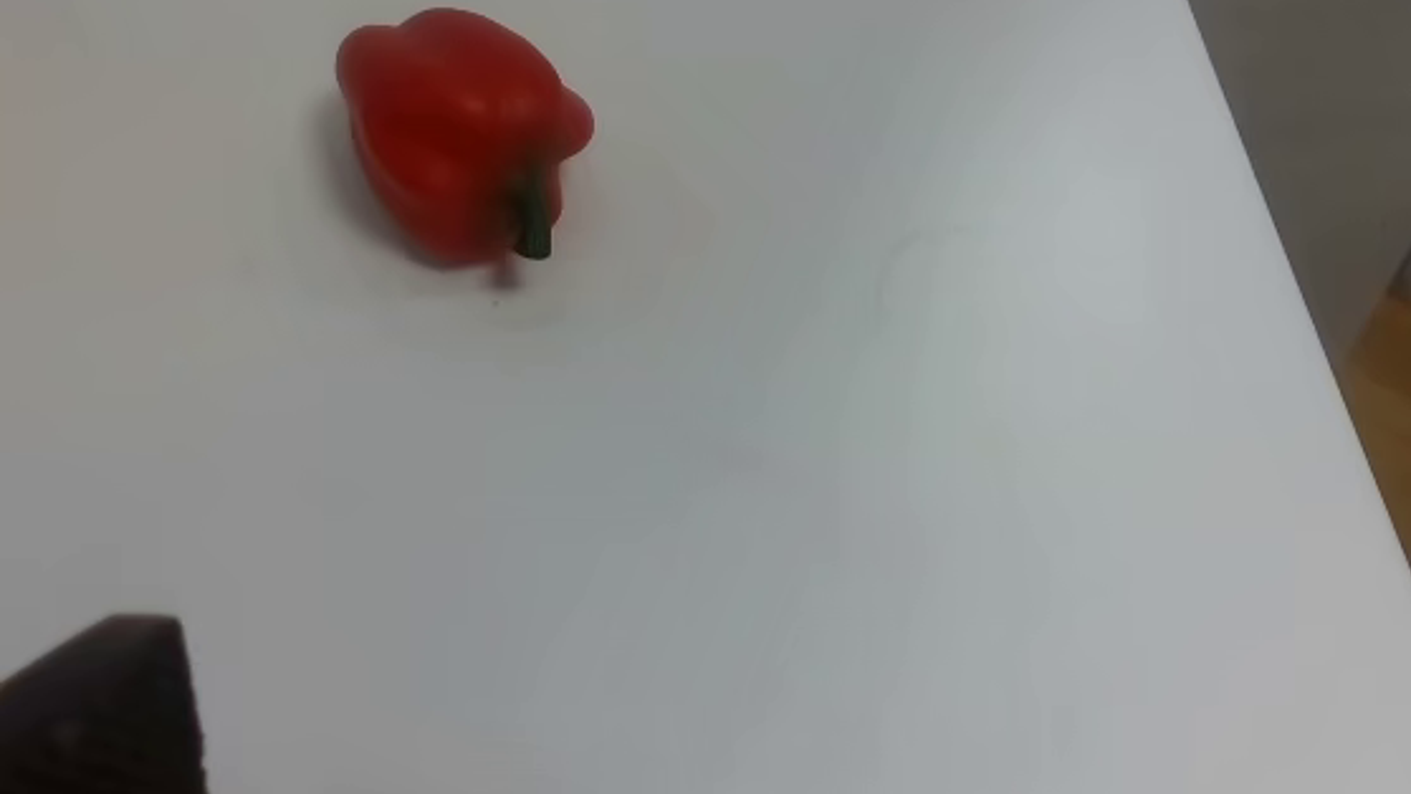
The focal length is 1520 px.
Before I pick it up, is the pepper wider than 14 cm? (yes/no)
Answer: no
